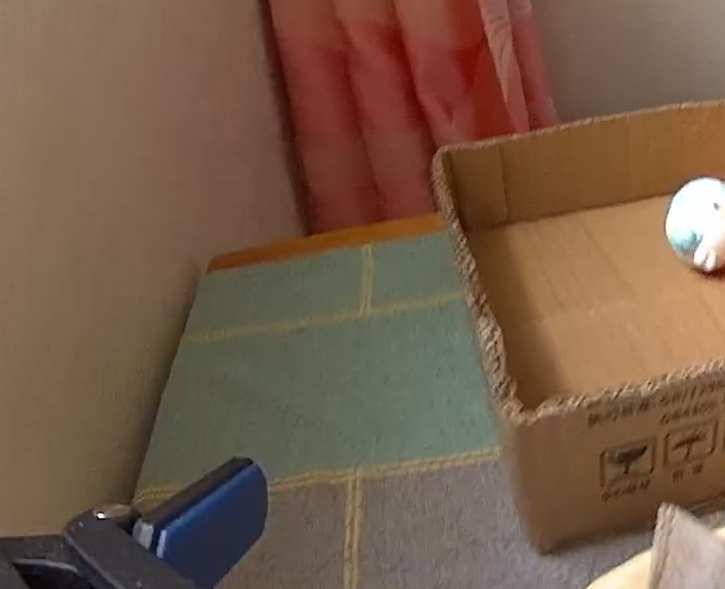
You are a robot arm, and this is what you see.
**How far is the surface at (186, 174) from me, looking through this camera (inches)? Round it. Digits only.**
20

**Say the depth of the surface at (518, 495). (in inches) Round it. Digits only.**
10

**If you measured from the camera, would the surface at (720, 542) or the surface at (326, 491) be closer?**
surface at (720, 542)

